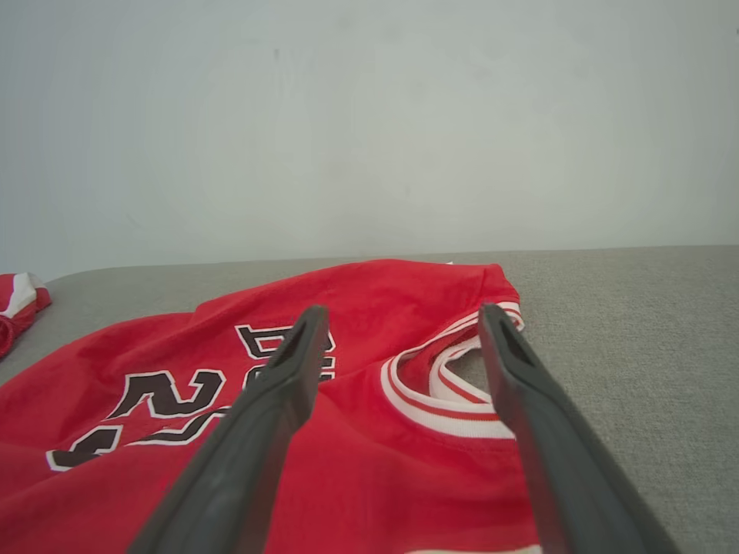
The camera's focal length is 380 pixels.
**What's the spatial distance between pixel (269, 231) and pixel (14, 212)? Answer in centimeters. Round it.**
Just about 57 cm.

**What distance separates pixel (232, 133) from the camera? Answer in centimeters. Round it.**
Somewhere near 58 cm.

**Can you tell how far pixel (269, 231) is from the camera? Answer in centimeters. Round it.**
Close to 64 cm.

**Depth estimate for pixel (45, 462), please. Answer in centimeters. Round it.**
I'd estimate 22 cm.

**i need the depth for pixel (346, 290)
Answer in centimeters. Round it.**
27 cm, roughly.

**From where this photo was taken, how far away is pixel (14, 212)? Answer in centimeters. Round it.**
Depth: 81 cm.

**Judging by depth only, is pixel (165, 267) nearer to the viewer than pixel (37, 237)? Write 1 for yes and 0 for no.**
1

